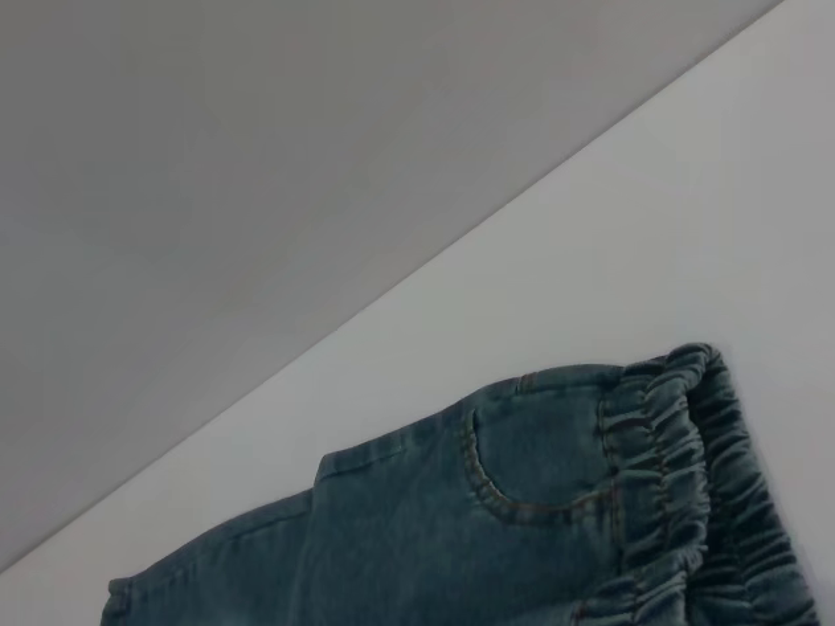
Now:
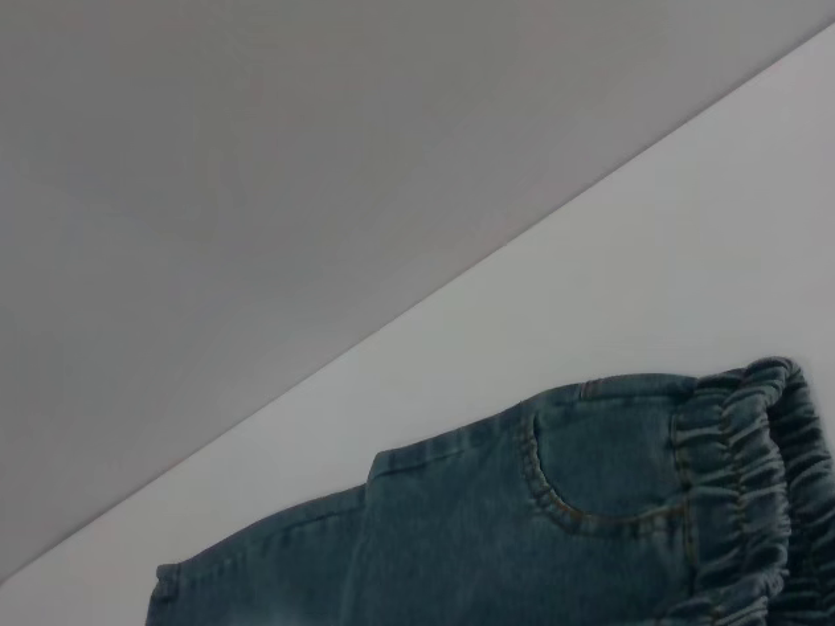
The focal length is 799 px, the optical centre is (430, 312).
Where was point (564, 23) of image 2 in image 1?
[490, 26]
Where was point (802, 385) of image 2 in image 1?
[722, 369]
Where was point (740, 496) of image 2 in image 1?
[663, 477]
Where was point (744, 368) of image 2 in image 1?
[667, 355]
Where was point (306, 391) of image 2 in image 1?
[257, 399]
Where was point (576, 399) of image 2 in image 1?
[513, 392]
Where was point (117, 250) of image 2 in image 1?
[57, 260]
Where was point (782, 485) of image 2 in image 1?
[701, 464]
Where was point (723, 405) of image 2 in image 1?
[645, 390]
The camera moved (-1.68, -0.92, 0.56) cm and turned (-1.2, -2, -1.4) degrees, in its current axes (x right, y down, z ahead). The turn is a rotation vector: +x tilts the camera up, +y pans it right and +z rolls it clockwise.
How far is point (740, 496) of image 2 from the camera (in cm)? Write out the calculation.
Same point in image 1: (663, 477)
Lens distortion: small
Corrected for the turn = (663, 477) rotated by (1.2, 2, 1.4) degrees = (689, 467)
Shift in x = 689 - 740 = -51 px
Pixels from centre = 689 - 430 = 259 px
Depth = (focal length * move right - pixels from centre * move ahead) / shift = (799 * (-1.68) - 259 * 0.56) / (-51) = (-1342.32 - 145.04) / (-51) = -1487.36 / (-51) = 29.2 cm
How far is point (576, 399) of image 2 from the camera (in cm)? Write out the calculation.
Same point in image 1: (513, 392)
Lens distortion: small
Corrected for the turn = (513, 392) rotated by (1.2, 2, 1.4) degrees = (539, 378)
Shift in x = 539 - 576 = -37 px
Pixels from centre = 539 - 430 = 109 px
Depth = (focal length * move right - pixels from centre * move ahead) / shift = (799 * (-1.68) - 109 * 0.56) / (-37) = (-1342.32 - 61.04) / (-37) = -1403.36 / (-37) = 37.9 cm
